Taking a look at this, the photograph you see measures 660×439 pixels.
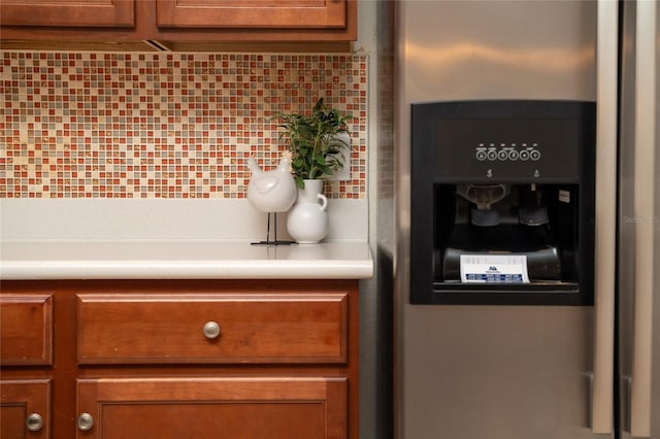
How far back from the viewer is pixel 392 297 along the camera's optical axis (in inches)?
62.7

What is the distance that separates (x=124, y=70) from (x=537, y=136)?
1.16 metres

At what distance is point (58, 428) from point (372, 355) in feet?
2.90

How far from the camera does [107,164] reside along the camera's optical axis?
195 cm

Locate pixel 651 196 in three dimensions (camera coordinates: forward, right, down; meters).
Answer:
(1.29, 0.59, -0.04)

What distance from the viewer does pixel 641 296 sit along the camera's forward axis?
4.26ft

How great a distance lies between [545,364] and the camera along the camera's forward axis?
135 cm

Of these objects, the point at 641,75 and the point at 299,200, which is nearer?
the point at 641,75

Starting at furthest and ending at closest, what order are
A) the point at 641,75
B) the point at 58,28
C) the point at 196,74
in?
the point at 196,74, the point at 58,28, the point at 641,75

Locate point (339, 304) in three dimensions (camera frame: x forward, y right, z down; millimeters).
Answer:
(1433, 20, 174)

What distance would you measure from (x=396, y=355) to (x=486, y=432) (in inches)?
8.9

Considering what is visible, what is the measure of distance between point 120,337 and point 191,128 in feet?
2.37

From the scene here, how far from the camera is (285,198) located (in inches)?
70.4

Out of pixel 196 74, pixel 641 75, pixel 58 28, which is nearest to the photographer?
pixel 641 75

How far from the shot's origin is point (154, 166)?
1954mm

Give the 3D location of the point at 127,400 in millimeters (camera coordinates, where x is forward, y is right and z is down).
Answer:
(1428, -413, 368)

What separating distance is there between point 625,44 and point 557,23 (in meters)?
0.13

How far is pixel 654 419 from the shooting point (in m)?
1.32

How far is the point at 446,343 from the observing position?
136 cm

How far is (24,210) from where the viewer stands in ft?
6.39

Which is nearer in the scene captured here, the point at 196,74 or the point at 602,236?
the point at 602,236

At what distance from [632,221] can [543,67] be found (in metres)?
0.33

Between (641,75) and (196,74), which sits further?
(196,74)
